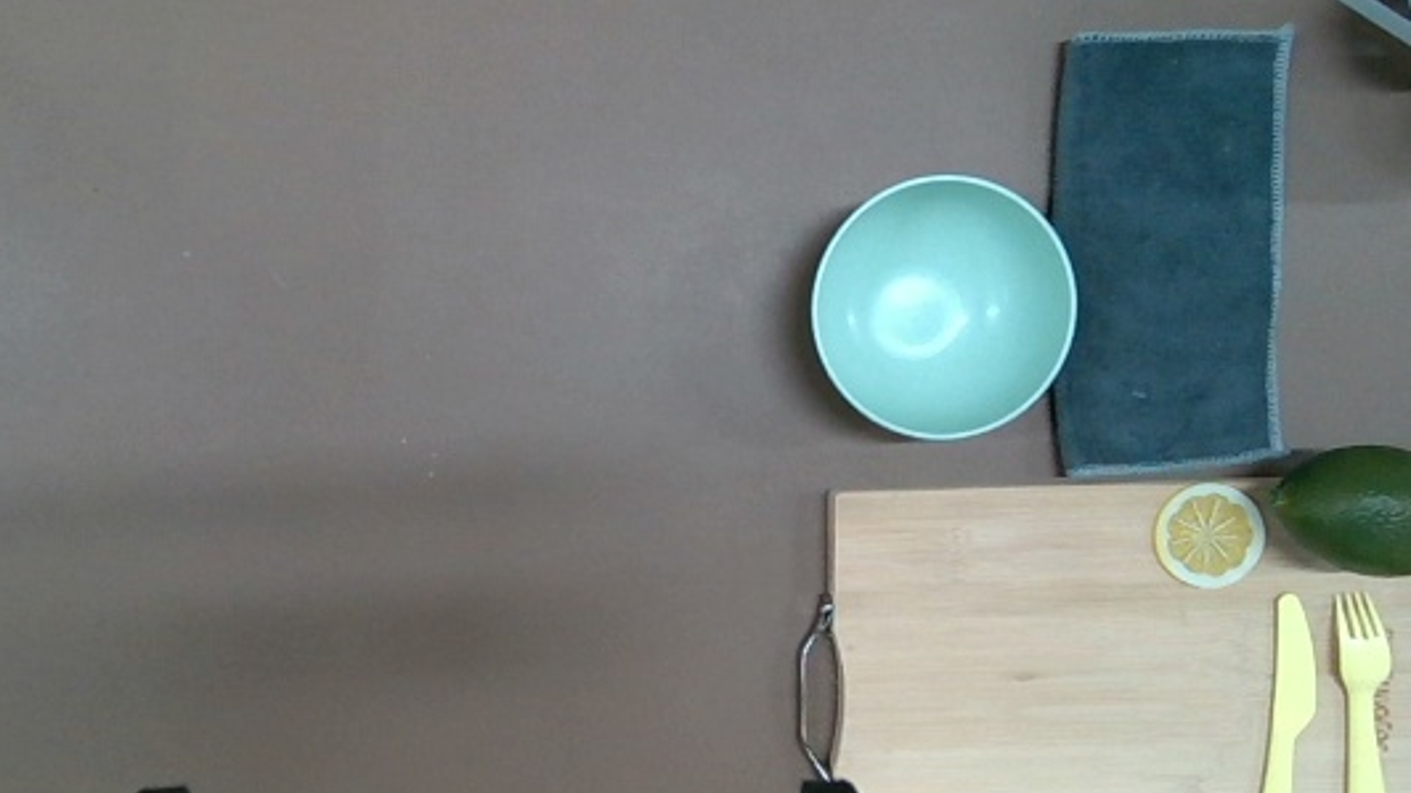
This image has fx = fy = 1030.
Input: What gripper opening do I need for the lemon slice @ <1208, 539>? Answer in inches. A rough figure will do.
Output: 2 inches
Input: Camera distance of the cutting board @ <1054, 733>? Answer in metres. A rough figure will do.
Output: 0.58 metres
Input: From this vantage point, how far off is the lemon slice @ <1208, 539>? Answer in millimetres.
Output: 562 millimetres
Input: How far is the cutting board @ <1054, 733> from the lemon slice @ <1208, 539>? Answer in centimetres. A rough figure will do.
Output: 14 centimetres
